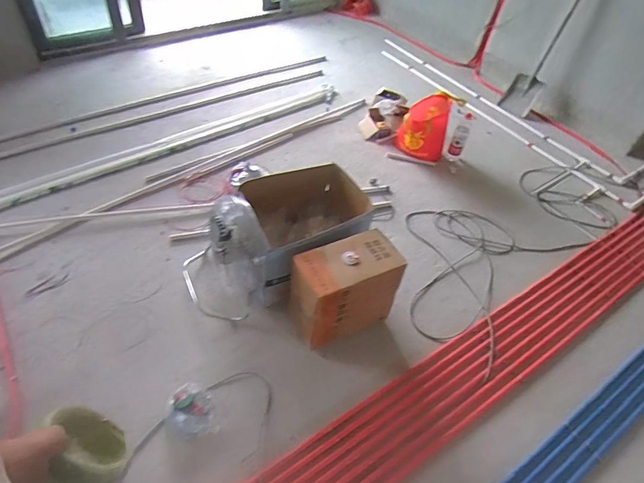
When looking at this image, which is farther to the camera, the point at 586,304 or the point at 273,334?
the point at 586,304

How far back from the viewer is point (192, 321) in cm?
181.2

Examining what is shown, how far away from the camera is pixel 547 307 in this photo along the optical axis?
6.659ft

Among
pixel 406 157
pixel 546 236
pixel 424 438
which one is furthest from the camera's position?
pixel 406 157

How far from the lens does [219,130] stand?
2716mm

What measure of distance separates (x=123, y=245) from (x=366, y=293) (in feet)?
4.112

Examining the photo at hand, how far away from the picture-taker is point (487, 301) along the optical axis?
200.9 cm

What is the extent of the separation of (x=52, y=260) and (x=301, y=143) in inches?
61.25

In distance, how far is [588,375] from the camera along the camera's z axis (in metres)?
1.844

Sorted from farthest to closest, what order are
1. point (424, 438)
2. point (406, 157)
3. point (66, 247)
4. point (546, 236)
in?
point (406, 157) → point (546, 236) → point (66, 247) → point (424, 438)

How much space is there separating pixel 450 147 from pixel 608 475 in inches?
69.78

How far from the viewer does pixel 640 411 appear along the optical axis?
176.1 cm

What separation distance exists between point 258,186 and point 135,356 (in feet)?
2.985

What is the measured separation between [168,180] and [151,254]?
1.796ft

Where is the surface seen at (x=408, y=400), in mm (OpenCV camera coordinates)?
(332, 619, 1646)

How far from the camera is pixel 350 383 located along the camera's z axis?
66.30 inches

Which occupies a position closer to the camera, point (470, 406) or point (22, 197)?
point (470, 406)

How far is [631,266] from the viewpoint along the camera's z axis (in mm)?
2262

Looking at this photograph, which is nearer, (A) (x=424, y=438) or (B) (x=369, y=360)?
(A) (x=424, y=438)

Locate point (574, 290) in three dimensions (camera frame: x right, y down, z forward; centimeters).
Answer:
(122.0, 23.8, 212.3)

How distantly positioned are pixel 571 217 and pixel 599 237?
0.186 metres

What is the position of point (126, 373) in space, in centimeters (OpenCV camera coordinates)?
(-79.5, 53.8, 163.7)

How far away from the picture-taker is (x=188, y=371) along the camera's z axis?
1.671 m
